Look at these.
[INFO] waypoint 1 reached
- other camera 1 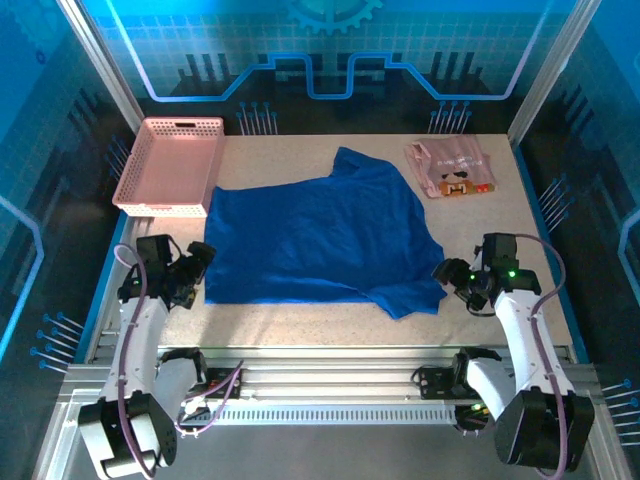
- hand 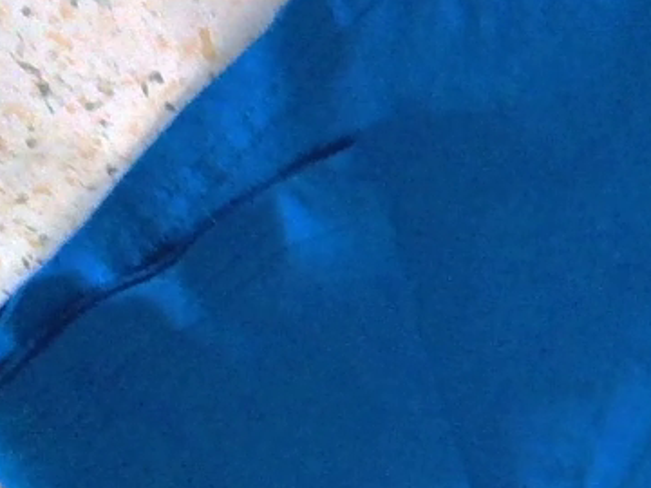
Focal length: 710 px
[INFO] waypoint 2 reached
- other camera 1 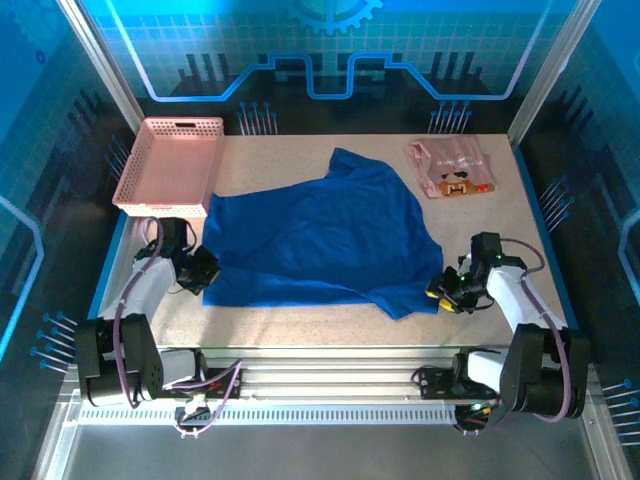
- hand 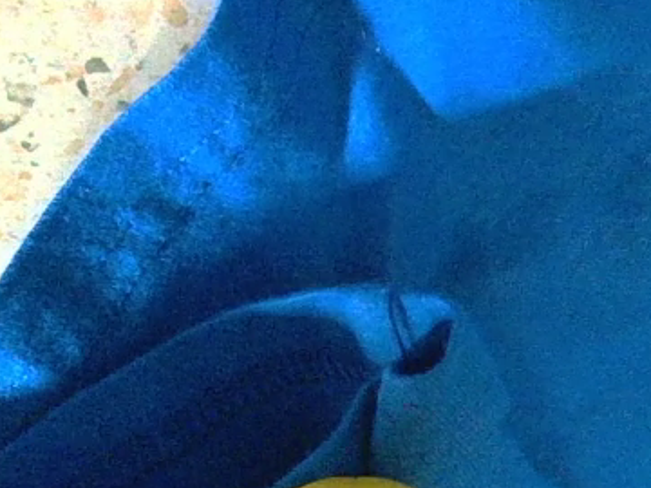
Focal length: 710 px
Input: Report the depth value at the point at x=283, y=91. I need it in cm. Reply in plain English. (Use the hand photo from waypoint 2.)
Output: The point at x=283, y=91 sits 11.3 centimetres from the camera.
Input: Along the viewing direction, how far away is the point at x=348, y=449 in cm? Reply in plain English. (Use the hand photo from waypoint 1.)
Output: From where the picture was taken, the point at x=348, y=449 is about 21.3 centimetres away.
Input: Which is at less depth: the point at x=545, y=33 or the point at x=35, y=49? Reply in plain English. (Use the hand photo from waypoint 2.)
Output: Looking at the point at x=545, y=33 and the point at x=35, y=49, what sits nearer the lens is the point at x=35, y=49.
